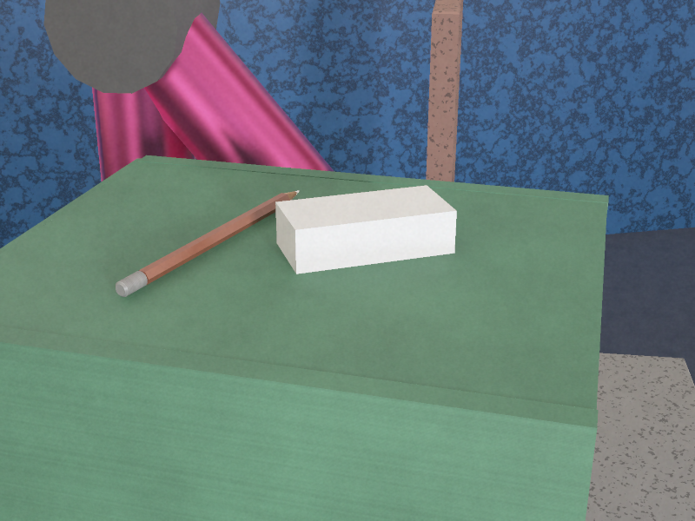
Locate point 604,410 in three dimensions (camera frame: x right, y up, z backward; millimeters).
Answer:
(361, -211, -1333)

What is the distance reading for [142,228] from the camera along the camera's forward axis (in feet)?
1.58

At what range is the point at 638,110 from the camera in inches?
160.96

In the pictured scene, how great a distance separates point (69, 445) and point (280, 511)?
9.1 centimetres

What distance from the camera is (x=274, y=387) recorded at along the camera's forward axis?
1.139 ft

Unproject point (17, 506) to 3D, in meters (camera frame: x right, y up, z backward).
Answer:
(-0.142, -0.106, -0.408)

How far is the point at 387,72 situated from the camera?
379.8cm

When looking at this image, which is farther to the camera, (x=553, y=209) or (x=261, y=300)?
(x=553, y=209)

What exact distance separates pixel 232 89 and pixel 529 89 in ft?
11.23

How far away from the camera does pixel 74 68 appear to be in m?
0.67

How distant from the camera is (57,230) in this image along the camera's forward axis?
1.575ft

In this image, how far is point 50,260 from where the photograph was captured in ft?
1.47

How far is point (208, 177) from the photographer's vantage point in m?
0.55

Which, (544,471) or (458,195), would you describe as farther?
(458,195)

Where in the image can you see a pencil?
[198,246]

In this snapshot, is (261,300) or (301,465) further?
(261,300)

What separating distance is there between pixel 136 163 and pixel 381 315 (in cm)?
24.6

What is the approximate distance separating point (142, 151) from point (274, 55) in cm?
305.9
